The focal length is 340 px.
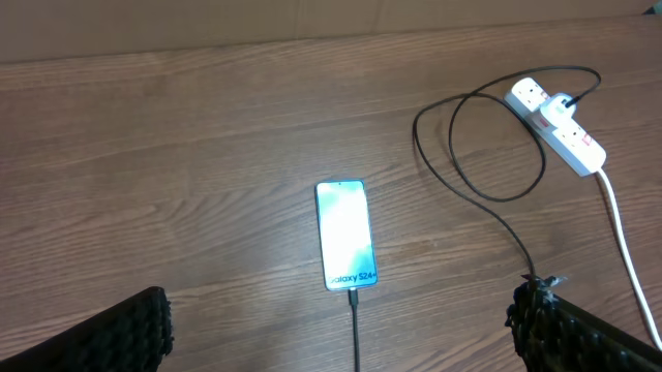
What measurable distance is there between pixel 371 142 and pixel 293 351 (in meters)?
0.334

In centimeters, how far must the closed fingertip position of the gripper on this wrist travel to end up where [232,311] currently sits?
39.6

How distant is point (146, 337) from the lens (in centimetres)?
8.5

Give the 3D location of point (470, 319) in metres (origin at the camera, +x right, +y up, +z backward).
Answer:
(0.204, -0.198, -0.496)

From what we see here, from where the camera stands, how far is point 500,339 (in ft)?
1.623

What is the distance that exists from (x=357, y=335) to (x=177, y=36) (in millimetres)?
522

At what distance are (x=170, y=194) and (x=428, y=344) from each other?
425mm

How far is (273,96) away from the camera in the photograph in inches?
21.60

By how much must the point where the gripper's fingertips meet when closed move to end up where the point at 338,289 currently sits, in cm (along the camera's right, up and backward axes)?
(1.0, -11.2, -38.0)

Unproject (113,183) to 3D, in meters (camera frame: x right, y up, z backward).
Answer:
(-0.306, 0.005, -0.466)

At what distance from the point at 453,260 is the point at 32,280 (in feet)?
1.872

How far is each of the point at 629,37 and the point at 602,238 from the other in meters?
0.485

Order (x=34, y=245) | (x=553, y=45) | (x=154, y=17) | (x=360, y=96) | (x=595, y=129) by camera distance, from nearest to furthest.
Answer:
(x=34, y=245)
(x=154, y=17)
(x=360, y=96)
(x=595, y=129)
(x=553, y=45)

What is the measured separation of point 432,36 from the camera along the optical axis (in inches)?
25.23

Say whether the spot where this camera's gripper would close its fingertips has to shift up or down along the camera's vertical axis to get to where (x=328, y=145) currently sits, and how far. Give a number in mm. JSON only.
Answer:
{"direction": "up", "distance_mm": 100}

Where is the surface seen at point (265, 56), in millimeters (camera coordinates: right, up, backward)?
(-113, 221, -568)

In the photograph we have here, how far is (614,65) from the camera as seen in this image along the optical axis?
70.3 centimetres

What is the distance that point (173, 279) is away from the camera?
0.443 m

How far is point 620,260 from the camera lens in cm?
56.8

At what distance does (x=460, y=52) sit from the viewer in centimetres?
64.1

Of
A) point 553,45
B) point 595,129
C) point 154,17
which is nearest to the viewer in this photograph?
point 154,17

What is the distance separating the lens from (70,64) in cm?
50.6

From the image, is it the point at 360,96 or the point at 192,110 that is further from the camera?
the point at 360,96

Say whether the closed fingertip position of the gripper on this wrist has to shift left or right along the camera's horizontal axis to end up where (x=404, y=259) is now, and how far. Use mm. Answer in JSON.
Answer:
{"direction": "right", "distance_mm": 110}

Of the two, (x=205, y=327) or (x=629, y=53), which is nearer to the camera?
(x=205, y=327)

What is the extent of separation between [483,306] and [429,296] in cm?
8.7

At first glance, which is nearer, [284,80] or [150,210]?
[150,210]
